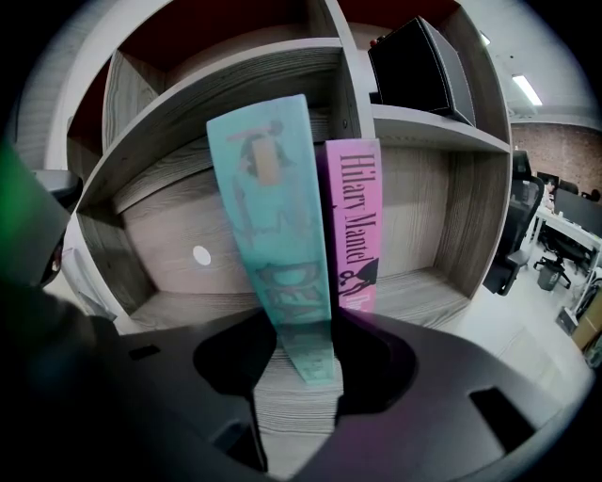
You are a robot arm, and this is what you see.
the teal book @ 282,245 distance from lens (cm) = 6.1
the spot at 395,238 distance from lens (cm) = 25.9
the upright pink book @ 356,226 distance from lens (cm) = 8.0
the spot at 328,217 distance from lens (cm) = 8.7
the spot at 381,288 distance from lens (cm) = 26.6
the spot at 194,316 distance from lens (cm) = 25.2
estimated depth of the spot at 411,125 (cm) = 8.4
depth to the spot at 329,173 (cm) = 7.0
